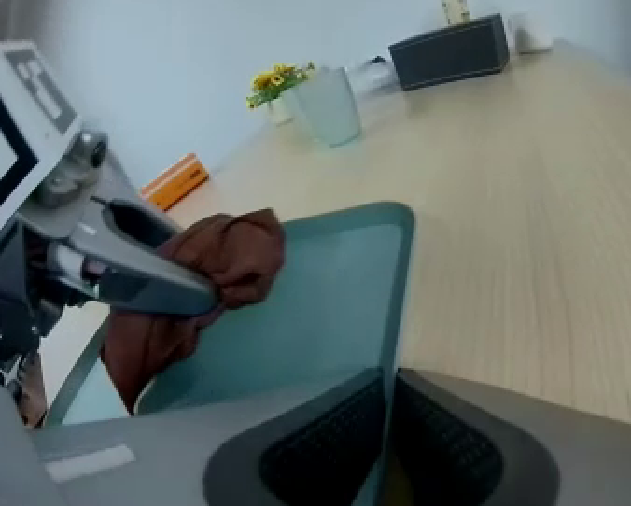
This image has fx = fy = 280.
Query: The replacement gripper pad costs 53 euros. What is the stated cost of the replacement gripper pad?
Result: The replacement gripper pad costs 53 euros.
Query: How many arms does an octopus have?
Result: An octopus has eight arms.
Query: Need depth of the cloth at (219, 260) from the camera. Use a full sentence.
Result: The range from the camera to the cloth at (219, 260) is 19.5 cm.
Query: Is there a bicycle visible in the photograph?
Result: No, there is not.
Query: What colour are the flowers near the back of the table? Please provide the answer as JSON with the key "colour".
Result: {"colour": "yellow"}
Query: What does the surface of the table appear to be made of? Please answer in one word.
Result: Wood
